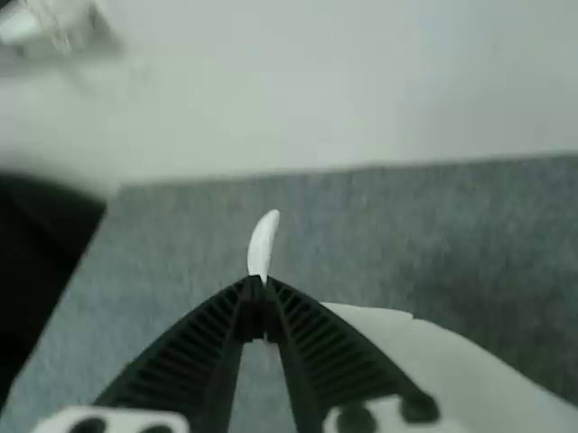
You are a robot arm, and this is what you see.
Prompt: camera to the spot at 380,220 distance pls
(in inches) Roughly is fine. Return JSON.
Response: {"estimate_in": 18}

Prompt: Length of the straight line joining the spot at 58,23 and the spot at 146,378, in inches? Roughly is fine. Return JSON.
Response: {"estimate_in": 14}

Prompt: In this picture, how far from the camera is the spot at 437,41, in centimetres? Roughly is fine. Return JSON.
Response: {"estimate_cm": 36}

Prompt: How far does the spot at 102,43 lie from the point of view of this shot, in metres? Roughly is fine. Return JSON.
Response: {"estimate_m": 0.41}

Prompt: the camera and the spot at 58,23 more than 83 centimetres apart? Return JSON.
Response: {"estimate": false}

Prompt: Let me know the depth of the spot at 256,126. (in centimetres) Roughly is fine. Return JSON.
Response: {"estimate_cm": 47}

